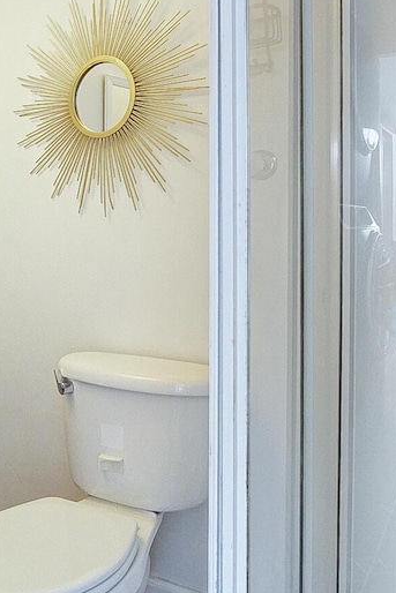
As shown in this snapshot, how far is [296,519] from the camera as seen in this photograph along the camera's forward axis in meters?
1.31

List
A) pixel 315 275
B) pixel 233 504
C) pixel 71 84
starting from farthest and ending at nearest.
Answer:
pixel 71 84
pixel 315 275
pixel 233 504

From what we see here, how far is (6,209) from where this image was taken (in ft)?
7.34

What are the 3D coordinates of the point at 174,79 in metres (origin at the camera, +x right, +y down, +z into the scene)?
(-0.07, -0.63, 1.89)

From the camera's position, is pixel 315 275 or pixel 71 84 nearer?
pixel 315 275

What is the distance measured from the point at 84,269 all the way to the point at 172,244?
332 mm

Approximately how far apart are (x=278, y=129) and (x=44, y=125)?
122 cm

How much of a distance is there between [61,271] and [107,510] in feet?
2.52

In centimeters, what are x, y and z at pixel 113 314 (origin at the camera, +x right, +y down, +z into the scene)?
(-26, 5, 206)

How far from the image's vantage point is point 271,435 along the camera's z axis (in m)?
1.15

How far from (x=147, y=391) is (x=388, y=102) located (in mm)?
887

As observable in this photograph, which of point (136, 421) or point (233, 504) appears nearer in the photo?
point (233, 504)

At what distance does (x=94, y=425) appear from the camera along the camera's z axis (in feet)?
5.87

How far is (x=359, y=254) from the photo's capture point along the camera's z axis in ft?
4.81

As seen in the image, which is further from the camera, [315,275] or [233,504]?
[315,275]

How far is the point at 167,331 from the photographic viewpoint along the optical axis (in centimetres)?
198

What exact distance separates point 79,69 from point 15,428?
1209mm

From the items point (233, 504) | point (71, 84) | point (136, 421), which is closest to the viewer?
point (233, 504)

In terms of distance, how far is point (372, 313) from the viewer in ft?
4.89

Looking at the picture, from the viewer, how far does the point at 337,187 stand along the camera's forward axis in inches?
55.9

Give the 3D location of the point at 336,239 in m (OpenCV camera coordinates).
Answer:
(0.29, -0.12, 1.43)

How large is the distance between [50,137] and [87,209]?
0.28 m

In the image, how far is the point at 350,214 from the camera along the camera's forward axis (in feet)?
4.77
